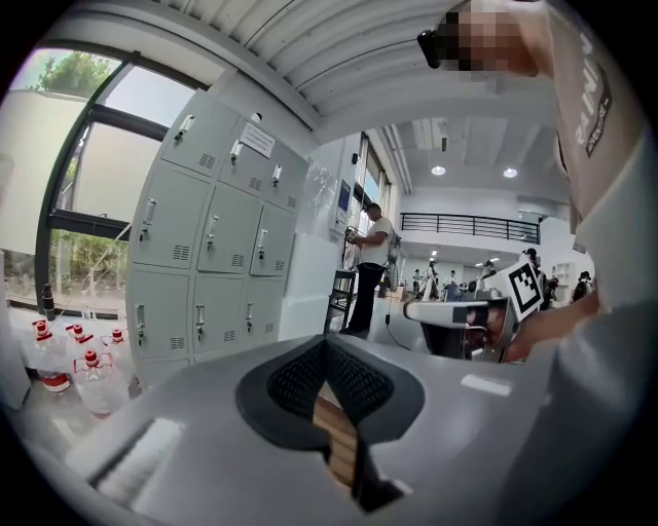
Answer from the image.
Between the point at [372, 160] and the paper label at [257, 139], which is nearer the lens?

The paper label at [257, 139].

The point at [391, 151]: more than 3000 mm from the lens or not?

Yes.

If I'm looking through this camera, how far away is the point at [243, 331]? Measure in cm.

About 83.9 cm.

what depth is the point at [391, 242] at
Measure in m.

About 2.008 m.

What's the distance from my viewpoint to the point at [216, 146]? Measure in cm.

About 57.4 cm.

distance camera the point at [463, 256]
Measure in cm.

About 560.7 cm.

